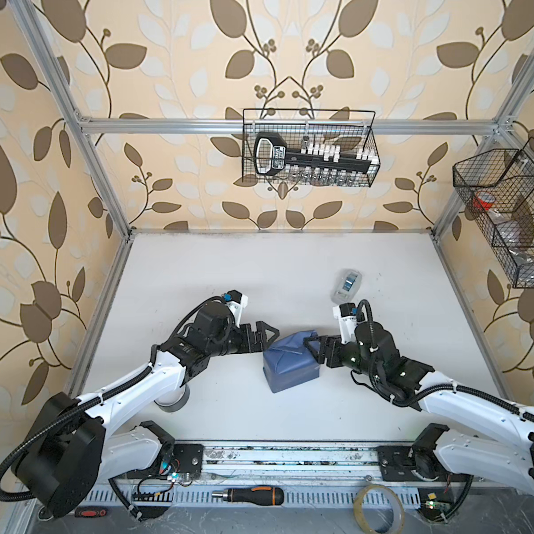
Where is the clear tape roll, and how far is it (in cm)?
(362, 494), 70.7 cm
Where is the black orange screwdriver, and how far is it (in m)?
(273, 495), 0.689 m
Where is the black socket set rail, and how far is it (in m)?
(312, 161), 0.855 m
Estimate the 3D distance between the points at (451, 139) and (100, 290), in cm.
122.0
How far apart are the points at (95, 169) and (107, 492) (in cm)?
88.2
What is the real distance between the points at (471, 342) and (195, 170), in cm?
98.2
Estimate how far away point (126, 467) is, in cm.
56.9
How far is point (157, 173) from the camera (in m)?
1.08
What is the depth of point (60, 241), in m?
0.90
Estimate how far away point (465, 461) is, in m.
0.58
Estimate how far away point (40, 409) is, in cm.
43.7
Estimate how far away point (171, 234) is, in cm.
122.6
